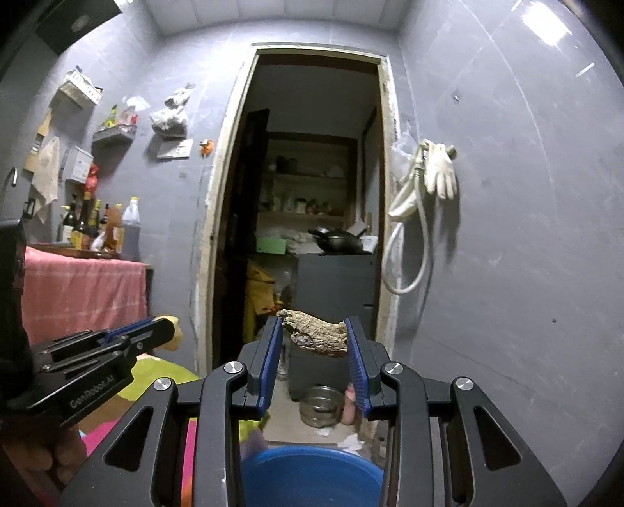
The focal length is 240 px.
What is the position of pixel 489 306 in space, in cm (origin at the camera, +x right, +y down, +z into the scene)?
(43.9, 11.3, 45.7)

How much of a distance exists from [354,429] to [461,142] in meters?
1.262

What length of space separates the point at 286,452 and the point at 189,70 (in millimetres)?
1585

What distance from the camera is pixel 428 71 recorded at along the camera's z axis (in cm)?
68.8

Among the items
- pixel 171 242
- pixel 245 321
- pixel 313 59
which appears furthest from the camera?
pixel 245 321

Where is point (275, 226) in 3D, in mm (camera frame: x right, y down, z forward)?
(-296, -293, 2103)

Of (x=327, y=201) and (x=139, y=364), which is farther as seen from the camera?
(x=327, y=201)

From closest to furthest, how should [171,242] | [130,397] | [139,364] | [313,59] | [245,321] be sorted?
[130,397] → [139,364] → [171,242] → [313,59] → [245,321]

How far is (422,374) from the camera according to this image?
2.374ft

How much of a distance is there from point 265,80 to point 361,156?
44.00 inches

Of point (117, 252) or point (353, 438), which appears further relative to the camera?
point (353, 438)

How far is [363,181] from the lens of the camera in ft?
6.563

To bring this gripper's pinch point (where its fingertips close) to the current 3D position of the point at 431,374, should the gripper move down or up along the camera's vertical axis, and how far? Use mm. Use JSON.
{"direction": "down", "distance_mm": 351}

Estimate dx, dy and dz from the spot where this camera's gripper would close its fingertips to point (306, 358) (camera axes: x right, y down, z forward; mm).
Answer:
(-15, 477, 1052)

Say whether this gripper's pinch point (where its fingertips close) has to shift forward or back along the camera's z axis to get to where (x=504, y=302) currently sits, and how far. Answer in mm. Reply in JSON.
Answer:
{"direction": "forward", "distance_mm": 273}

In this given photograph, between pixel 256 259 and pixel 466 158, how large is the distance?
5.688 ft

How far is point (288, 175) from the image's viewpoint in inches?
84.07

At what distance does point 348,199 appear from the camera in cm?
210.9

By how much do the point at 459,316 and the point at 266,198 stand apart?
6.166 ft

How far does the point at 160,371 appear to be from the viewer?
43.0 centimetres

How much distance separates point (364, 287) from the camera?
1236mm

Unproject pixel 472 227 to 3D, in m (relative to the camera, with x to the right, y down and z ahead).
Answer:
(0.453, -0.091, 0.549)

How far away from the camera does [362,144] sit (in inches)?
80.64

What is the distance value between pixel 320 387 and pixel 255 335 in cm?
79.6

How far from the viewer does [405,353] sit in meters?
0.836

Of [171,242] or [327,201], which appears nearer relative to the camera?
[171,242]

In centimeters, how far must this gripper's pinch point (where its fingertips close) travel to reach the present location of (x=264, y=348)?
4.0
